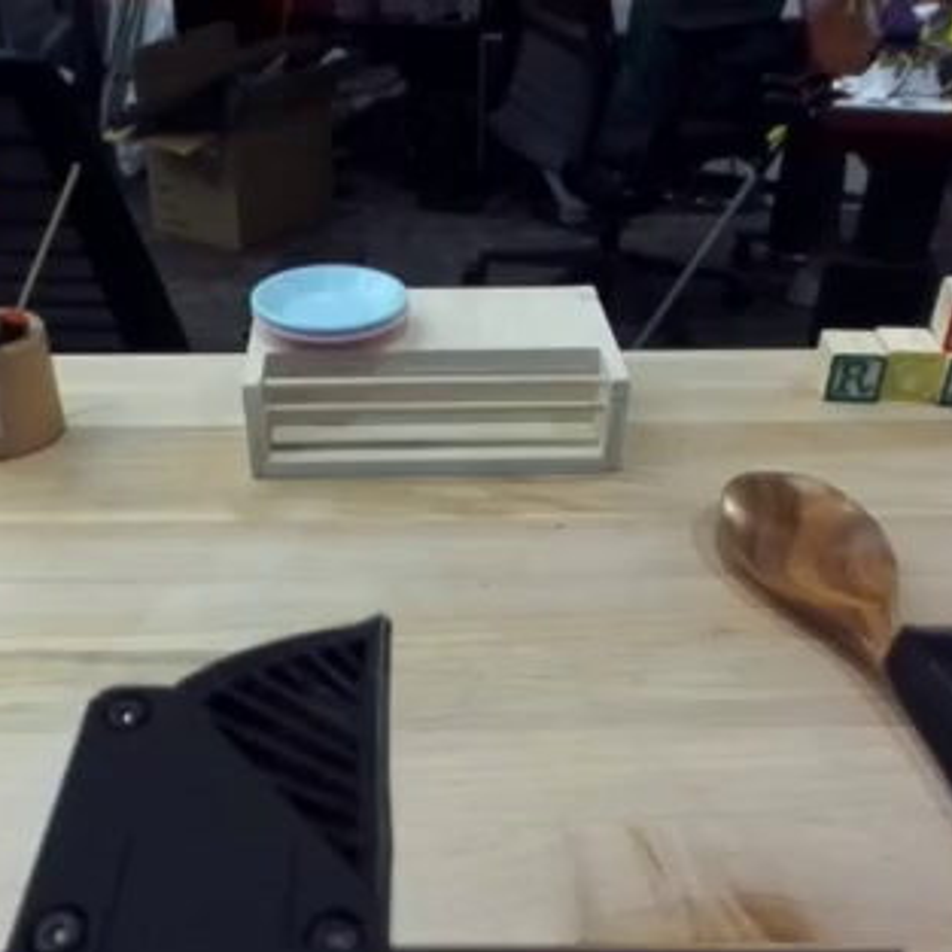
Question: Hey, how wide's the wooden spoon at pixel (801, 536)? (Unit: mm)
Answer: 89 mm, roughly.

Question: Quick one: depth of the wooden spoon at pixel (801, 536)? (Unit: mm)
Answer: Roughly 473 mm.

